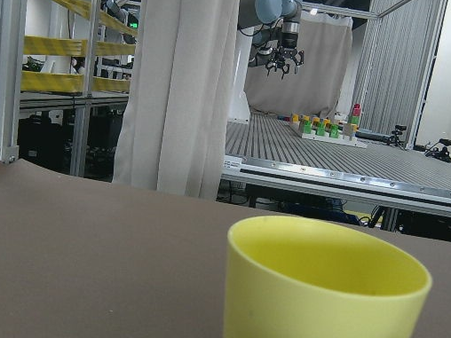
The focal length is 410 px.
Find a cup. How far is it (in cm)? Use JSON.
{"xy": [325, 298], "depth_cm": 13.0}
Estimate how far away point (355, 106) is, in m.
1.914
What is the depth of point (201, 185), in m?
1.076
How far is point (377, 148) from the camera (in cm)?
196.2
